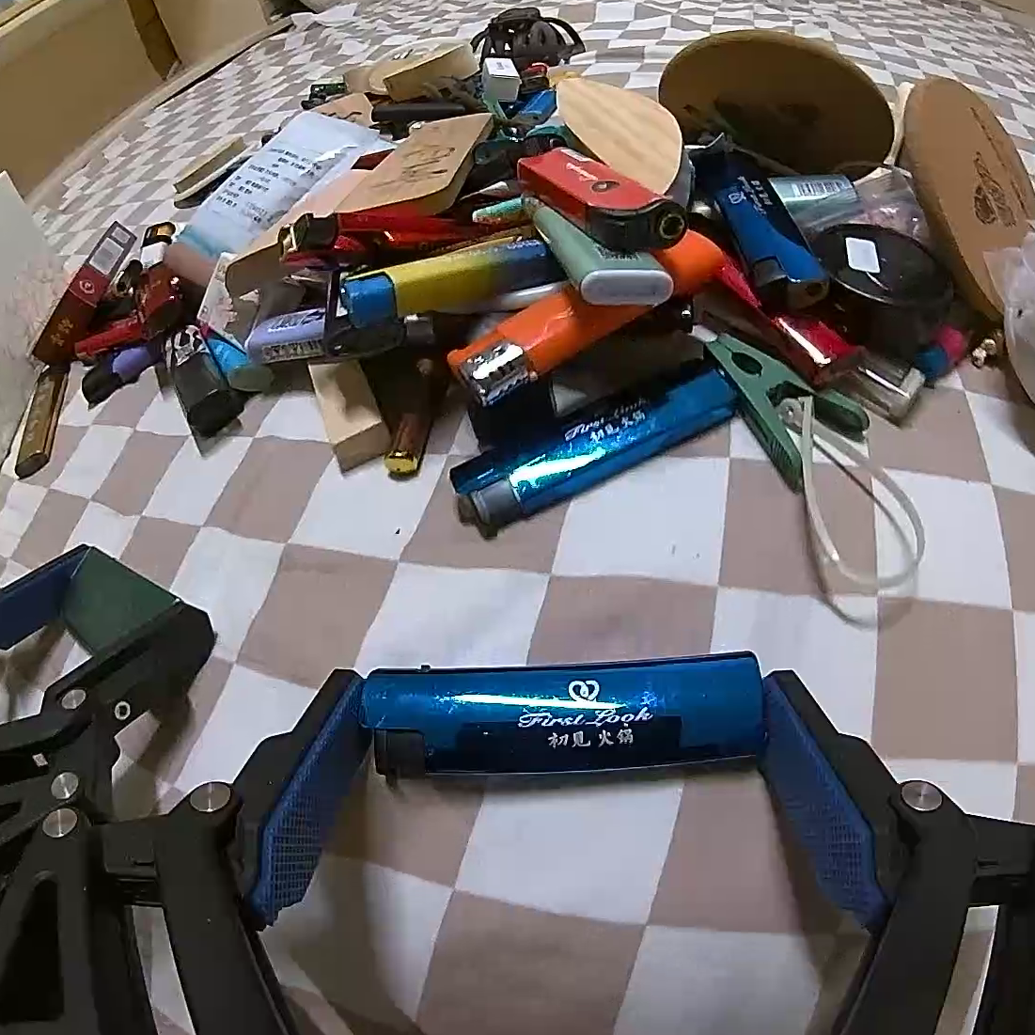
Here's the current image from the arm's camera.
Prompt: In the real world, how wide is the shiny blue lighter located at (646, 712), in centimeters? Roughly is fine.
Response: I'd estimate 2 cm.

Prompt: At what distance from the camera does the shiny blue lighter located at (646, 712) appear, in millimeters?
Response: Approximately 103 mm.

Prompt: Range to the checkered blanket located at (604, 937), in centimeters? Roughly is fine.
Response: 9 cm, roughly.

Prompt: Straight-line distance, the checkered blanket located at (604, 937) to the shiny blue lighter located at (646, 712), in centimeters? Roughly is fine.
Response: About 5 cm.

